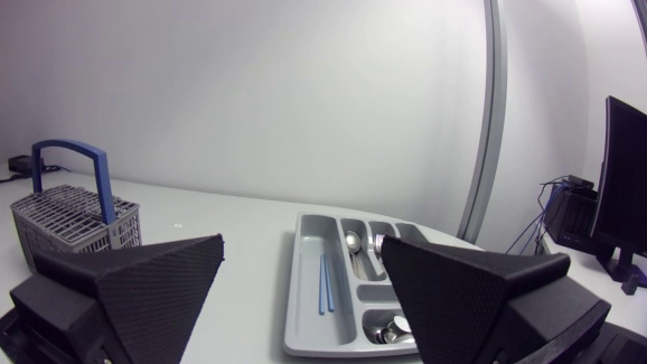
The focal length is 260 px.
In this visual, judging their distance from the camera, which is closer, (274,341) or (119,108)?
(274,341)

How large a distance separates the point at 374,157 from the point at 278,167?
313mm

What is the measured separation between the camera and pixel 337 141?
79.3cm

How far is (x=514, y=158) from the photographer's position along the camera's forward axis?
0.888 metres

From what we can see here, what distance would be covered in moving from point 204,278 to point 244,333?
25.1 cm

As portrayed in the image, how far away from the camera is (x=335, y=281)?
40.8cm

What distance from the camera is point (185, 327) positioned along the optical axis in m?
0.064

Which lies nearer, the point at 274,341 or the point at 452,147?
the point at 274,341

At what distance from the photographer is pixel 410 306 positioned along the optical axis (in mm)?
77

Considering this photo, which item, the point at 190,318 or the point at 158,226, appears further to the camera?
the point at 158,226

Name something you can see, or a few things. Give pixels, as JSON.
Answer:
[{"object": "drawer organizer", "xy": [299, 290]}, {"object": "cutlery basket", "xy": [75, 216]}]

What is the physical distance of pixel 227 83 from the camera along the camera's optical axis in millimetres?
700

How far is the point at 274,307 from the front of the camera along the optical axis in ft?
1.087

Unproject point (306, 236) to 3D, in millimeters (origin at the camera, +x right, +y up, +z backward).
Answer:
(-38, -124, -566)

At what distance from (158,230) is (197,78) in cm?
48.5

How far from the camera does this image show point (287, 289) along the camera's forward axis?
377 millimetres

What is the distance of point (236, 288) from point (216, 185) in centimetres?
49.6

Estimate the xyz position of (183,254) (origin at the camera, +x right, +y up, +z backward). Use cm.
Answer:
(-4.2, -2.2, -6.6)
